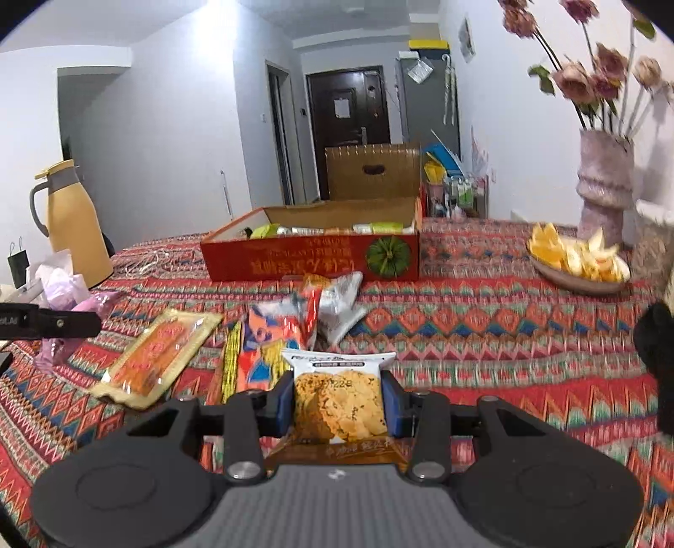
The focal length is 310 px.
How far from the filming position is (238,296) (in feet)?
1.370

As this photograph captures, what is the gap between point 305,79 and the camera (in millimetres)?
3835

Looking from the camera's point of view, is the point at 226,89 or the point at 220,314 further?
the point at 226,89

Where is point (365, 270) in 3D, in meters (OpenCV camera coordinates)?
(0.034, -0.045, 0.405)

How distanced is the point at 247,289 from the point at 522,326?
0.355 m

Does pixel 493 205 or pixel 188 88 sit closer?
pixel 493 205

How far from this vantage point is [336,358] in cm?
14.1

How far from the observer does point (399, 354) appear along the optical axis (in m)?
0.279

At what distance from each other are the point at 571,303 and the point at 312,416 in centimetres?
35.5

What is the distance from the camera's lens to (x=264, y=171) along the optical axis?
2996 mm

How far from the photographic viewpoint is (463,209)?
187.6cm

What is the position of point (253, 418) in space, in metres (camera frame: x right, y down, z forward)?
(-0.023, 0.031, 0.079)

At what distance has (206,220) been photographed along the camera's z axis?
2.925 metres

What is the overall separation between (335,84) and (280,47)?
1.098 meters

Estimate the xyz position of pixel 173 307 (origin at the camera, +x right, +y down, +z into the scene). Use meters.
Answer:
(-0.238, 0.004, 0.410)

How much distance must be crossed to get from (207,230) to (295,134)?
6.147 feet

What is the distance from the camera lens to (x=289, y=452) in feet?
0.357

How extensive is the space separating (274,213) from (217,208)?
100.86 inches

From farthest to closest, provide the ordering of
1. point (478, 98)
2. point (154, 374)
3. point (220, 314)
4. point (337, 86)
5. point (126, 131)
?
1. point (337, 86)
2. point (126, 131)
3. point (478, 98)
4. point (220, 314)
5. point (154, 374)

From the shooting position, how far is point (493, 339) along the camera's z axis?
276mm

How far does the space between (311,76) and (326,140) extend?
1096 mm

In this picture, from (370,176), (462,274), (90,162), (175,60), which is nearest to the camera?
(462,274)
